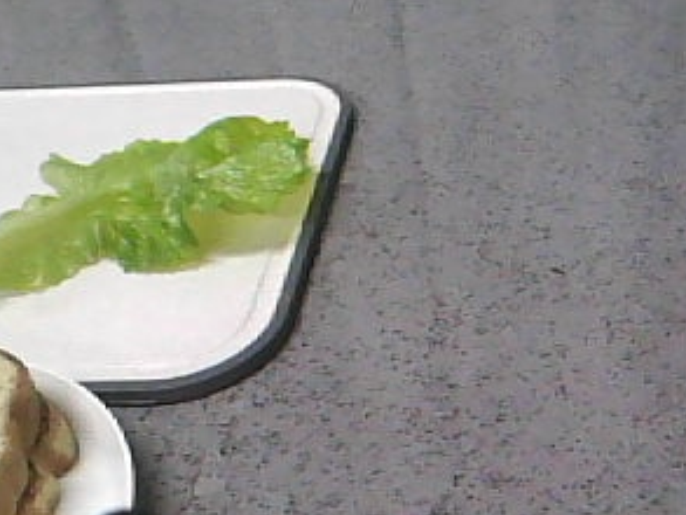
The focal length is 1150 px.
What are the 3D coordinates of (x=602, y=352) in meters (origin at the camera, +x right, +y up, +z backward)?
(0.096, -0.035, -0.417)

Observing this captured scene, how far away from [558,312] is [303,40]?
0.296 metres

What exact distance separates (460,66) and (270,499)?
1.031 feet

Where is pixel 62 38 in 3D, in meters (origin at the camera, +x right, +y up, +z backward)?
(-0.168, 0.132, -0.721)

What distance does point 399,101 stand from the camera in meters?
0.601

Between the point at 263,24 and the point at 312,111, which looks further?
the point at 263,24

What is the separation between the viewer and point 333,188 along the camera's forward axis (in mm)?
536

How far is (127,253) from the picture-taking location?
49.8cm

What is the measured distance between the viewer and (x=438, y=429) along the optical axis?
39.8cm

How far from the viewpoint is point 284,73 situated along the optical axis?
0.644m

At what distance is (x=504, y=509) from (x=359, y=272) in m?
0.146

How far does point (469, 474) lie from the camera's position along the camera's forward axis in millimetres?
378

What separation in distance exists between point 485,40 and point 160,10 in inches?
8.52

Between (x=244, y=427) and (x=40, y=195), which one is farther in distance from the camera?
(x=40, y=195)

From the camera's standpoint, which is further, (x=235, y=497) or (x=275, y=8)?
(x=275, y=8)

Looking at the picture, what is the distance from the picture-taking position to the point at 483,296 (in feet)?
1.495

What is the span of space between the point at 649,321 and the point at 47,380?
0.723ft

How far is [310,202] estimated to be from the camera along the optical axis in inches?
20.41

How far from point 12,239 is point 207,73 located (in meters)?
0.198

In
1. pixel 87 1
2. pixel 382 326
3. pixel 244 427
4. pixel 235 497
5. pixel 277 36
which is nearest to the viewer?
pixel 235 497

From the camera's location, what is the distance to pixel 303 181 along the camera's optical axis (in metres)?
0.506

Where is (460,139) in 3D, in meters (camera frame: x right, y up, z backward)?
(0.057, 0.058, -0.560)

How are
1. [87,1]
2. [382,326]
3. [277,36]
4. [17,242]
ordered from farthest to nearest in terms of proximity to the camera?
[87,1], [277,36], [17,242], [382,326]
